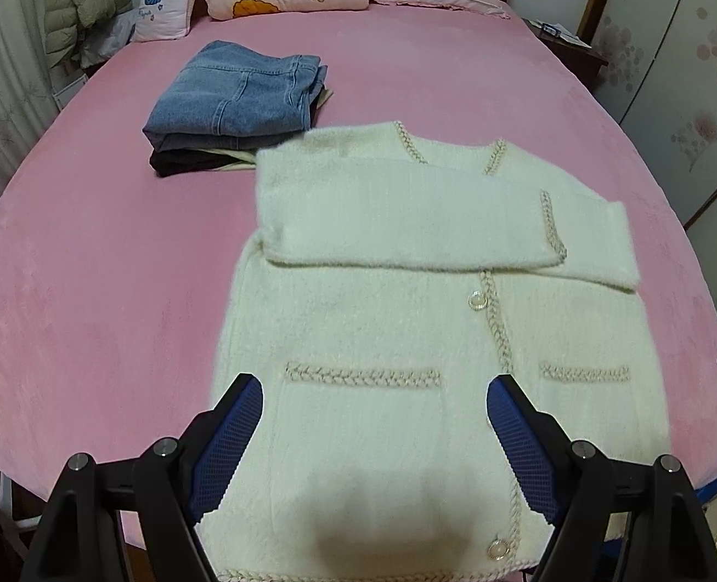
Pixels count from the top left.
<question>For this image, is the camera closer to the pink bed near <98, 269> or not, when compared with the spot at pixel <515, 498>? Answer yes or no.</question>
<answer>no</answer>
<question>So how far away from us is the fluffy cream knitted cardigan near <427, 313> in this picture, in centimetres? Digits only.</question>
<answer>35.5</answer>
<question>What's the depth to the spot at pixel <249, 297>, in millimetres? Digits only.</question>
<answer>353</answer>
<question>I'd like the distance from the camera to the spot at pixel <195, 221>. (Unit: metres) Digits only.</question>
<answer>0.428</answer>
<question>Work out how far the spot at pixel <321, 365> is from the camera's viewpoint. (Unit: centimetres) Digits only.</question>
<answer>32.1</answer>
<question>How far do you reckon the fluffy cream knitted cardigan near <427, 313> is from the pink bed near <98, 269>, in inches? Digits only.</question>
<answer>18.2</answer>
